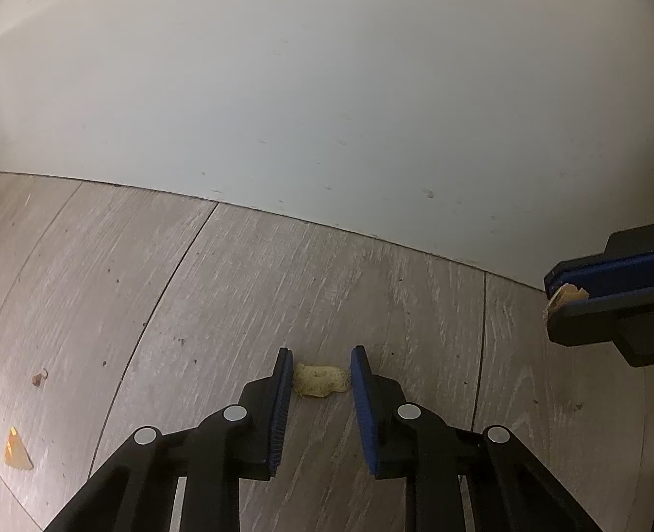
- The spot at column 152, row 199 to the spot at column 213, row 364, how far? Report lengths in centimetres. Digits only.
= 19.8
- What's the length of the vector from the spot at column 196, row 75 to the spot at column 333, row 412? Report lengths in centimetres. Digits only.
= 24.1
- Checking: how far is the spot at column 213, row 364 from my camera right now? Report lengths in centimetres. Digits only.
= 18.3
- Straight-line distance, the spot at column 173, row 381 to the spot at column 295, row 239? Report lengths in centimetres. Digits only.
= 14.5
- Does the spot at column 333, row 412 sit beyond the 7 centimetres mark from the camera?
= Yes
